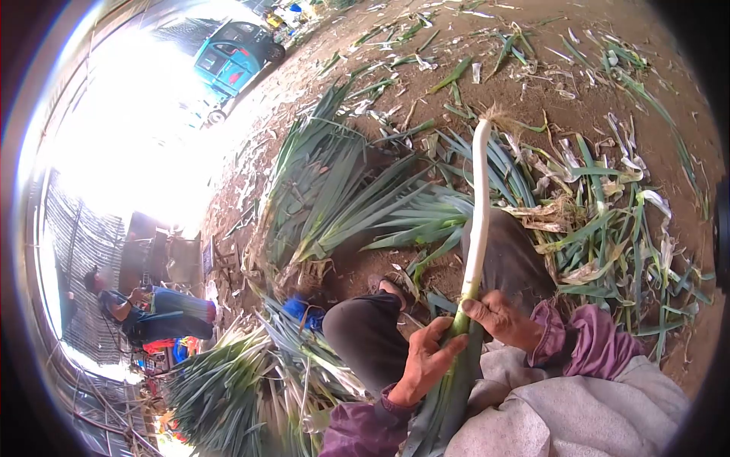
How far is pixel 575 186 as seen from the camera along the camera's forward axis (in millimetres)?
611

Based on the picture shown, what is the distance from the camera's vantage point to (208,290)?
187.0cm

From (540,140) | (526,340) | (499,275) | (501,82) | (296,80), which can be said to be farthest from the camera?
(296,80)

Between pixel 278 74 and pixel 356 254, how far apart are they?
3681mm

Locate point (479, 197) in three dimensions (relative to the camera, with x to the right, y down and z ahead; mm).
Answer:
(147, -54, 307)

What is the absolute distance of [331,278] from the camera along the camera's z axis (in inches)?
41.78

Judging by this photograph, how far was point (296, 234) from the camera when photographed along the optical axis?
108.6cm

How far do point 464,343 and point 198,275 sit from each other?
10.354 feet

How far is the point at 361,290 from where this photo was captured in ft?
3.224

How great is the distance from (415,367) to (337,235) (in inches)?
31.15

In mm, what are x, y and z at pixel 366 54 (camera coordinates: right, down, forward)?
(-82, -1615, 1622)

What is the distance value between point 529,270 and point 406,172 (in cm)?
74.2

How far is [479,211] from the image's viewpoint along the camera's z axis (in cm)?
30.7

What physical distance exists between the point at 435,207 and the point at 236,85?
15.925ft

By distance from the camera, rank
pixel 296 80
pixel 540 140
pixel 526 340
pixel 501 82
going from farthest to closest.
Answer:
pixel 296 80
pixel 501 82
pixel 540 140
pixel 526 340

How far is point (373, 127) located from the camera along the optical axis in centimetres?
123.3

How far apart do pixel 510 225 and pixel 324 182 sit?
85.6 cm

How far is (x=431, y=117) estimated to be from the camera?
103.5 centimetres

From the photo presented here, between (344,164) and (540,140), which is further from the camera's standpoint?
(344,164)

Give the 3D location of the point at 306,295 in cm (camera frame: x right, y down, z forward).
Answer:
(-32.3, 27.9, 103.9)

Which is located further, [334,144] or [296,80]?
[296,80]

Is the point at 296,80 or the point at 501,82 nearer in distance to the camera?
the point at 501,82

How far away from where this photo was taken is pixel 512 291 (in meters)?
0.353
